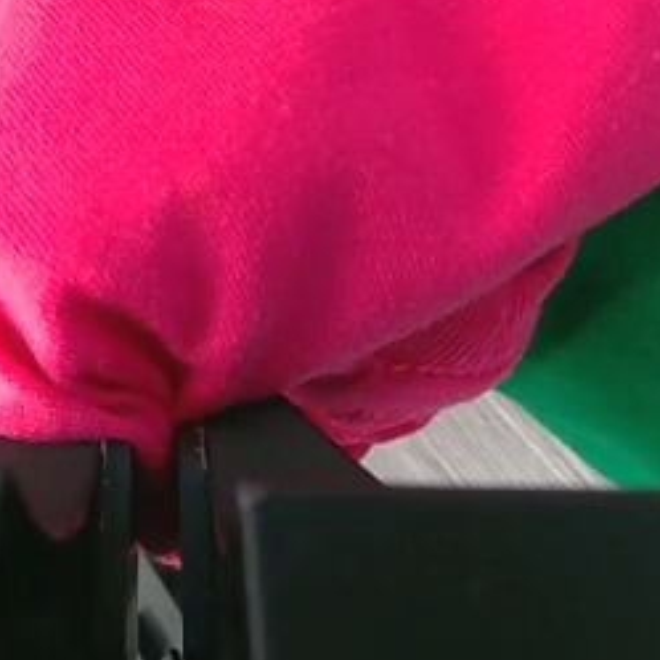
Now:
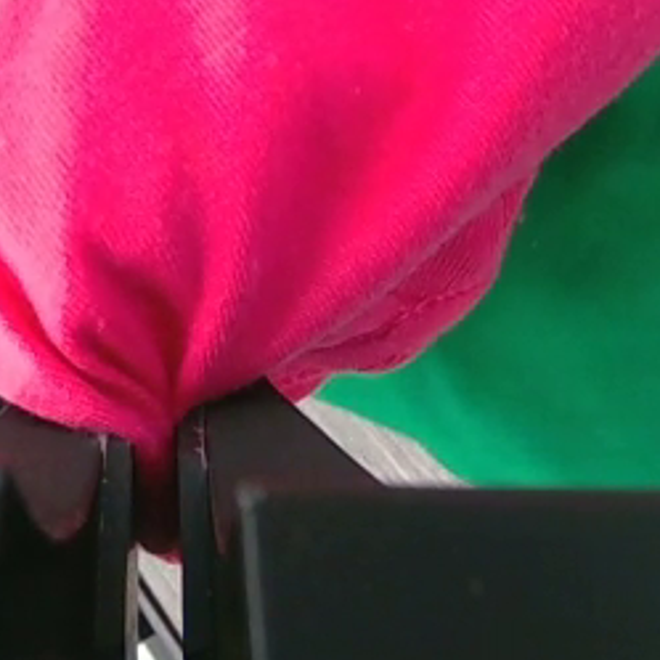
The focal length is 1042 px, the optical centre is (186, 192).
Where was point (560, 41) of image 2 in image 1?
moved
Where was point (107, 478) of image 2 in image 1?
on the gripper
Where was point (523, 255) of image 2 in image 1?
hidden
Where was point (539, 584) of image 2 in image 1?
on the gripper
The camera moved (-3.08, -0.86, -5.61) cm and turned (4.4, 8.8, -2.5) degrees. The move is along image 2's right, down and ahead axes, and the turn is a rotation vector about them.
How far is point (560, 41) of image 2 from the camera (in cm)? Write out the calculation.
In image 1: it moved, so can't triangulate
Depth ≈ 10.0 cm
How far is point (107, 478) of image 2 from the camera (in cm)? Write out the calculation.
In image 1: it moves with the camera, so can't triangulate
Depth ≈ 9.0 cm
